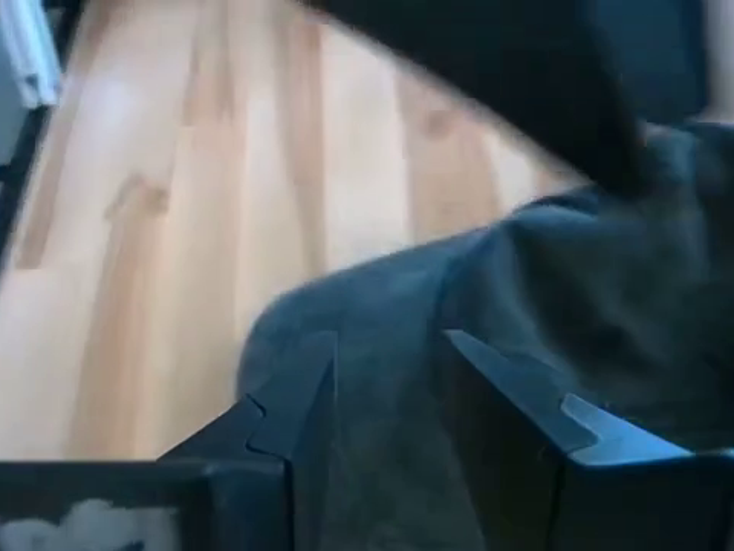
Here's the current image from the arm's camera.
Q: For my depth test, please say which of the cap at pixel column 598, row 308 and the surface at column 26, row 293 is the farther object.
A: The surface at column 26, row 293.
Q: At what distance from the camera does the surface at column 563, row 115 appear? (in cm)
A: 7.3 cm.
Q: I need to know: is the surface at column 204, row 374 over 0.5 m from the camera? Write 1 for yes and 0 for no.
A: 0
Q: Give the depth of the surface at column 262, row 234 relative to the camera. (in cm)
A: 25.4 cm.
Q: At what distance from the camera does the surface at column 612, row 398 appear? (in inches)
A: 7.6 in.
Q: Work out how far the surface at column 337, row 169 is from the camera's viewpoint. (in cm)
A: 26.6 cm.
